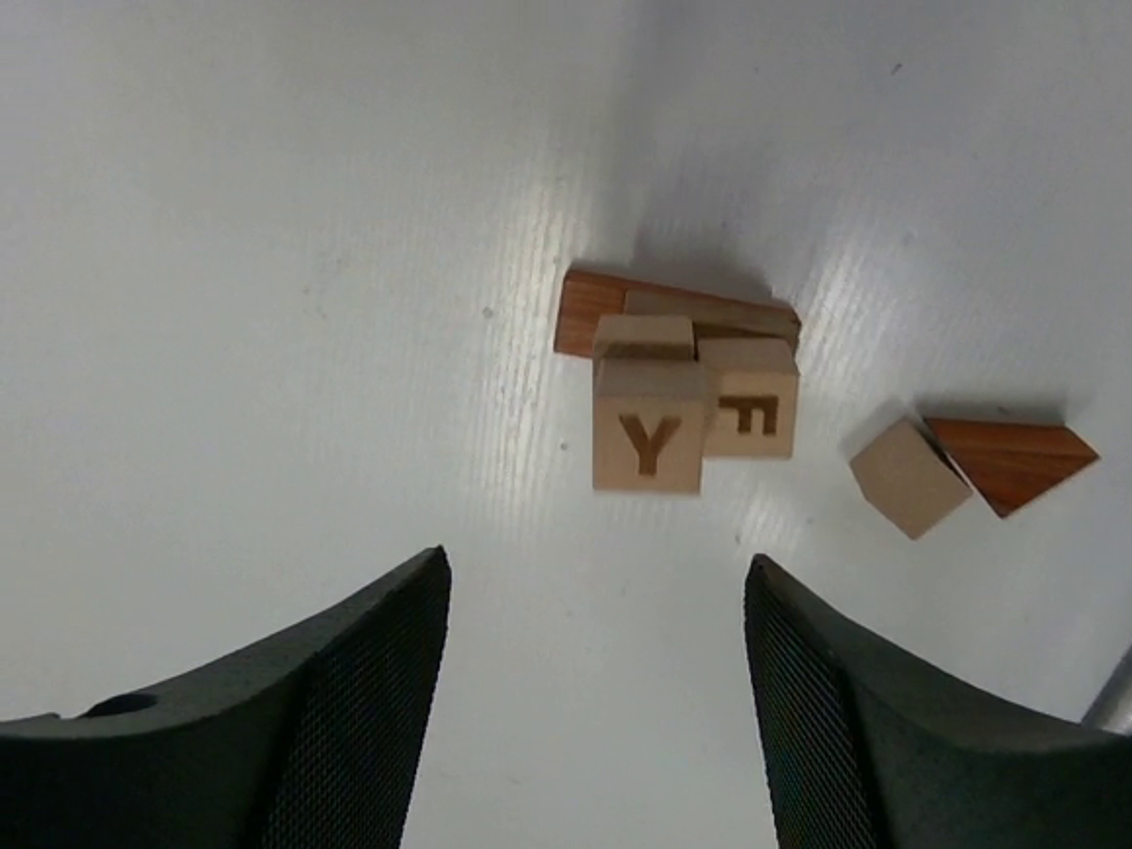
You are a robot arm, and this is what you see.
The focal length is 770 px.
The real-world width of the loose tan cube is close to 3.0cm.
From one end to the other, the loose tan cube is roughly 4.2cm.
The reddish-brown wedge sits 28.7cm from the camera.
